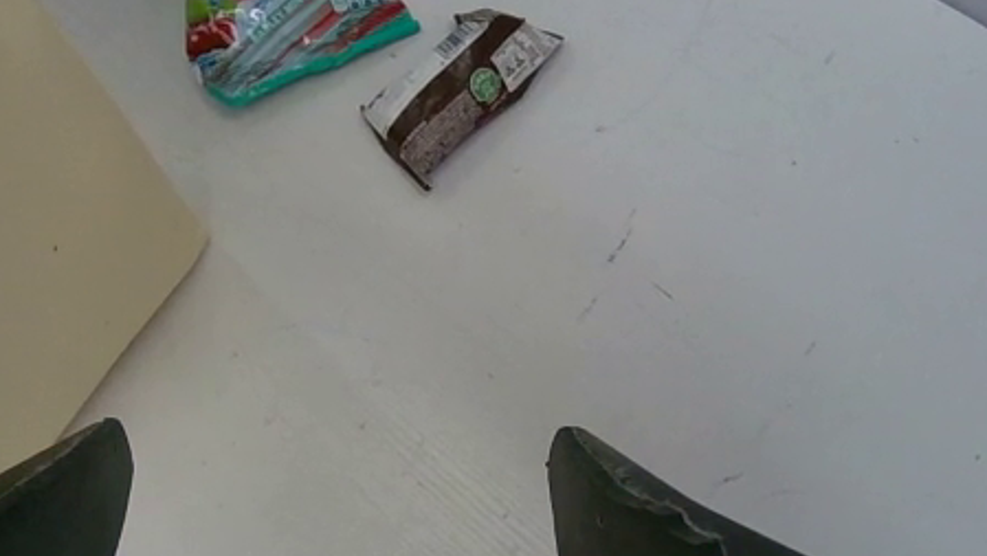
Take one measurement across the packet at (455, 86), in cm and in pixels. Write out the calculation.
Actual span ≈ 10.1 cm
Endpoints: (389, 155), (521, 20)
Apparent span = √((521 - 389)² + (155 - 20)²) = 189 px
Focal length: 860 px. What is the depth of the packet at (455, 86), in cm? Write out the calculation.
Distance = focal length · actual span / apparent span = 860 · 10.1 / 189 = 46.0 cm
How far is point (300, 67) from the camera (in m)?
0.474
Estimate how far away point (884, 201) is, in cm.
44.3
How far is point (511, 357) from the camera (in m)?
0.436
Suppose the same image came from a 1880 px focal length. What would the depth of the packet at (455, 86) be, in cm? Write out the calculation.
Distance = focal length · actual span / apparent span = 1880 · 10.1 / 189 = 100.5 cm
